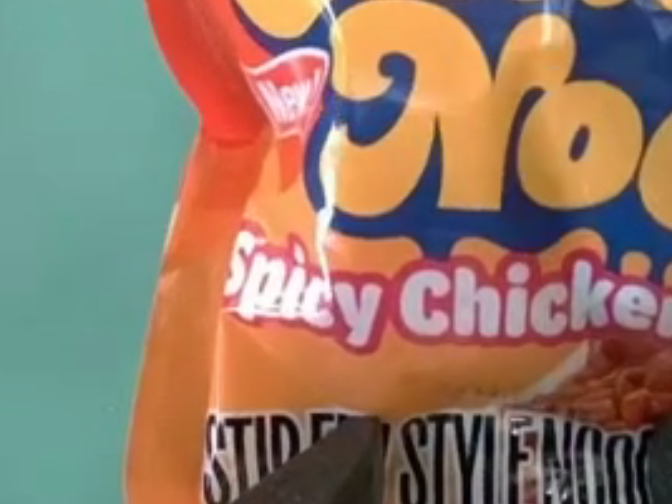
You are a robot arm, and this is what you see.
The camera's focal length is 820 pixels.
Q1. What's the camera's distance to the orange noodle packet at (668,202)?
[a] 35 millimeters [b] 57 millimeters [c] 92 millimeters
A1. [c] 92 millimeters

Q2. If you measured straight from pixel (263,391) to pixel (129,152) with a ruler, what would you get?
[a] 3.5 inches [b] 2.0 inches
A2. [b] 2.0 inches

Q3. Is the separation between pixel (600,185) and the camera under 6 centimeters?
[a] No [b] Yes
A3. [a] No

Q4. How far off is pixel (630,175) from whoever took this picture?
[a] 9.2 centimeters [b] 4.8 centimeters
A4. [a] 9.2 centimeters

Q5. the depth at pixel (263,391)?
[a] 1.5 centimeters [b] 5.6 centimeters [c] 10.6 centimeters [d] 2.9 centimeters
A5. [c] 10.6 centimeters

